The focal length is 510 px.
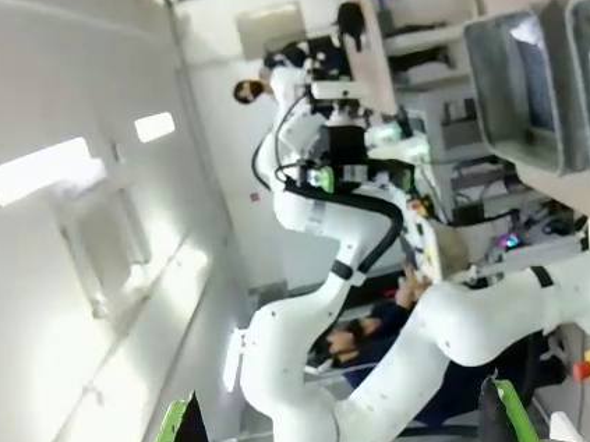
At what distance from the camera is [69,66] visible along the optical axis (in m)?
3.029

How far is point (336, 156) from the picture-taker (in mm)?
660

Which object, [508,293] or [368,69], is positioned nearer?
[508,293]

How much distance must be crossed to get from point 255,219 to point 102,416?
12.994 feet

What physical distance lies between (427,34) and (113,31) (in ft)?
9.356

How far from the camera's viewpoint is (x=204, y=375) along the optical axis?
379.9 cm

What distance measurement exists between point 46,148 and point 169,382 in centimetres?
169.6

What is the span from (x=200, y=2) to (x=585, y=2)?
599.2cm

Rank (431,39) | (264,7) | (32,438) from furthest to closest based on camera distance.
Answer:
(264,7) → (431,39) → (32,438)

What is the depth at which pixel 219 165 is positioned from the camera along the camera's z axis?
6039 mm

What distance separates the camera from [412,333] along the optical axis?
0.840 m

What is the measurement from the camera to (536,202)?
2336mm

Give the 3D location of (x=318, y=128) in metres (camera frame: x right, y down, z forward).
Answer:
(0.032, -0.128, 0.703)

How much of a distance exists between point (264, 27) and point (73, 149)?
3484mm

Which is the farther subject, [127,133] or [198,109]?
[198,109]

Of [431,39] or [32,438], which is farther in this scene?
[431,39]

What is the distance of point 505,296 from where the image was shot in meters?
0.778

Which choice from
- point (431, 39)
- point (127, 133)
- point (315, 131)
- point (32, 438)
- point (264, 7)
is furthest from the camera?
point (264, 7)

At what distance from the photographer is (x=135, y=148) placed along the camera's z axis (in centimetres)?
386.0

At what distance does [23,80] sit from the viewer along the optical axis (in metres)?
2.463

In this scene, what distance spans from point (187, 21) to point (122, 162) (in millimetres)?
2991

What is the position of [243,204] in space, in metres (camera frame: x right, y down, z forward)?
(-0.619, -0.204, 6.091)

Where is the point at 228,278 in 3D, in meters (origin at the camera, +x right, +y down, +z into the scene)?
(-0.716, 0.601, 5.374)
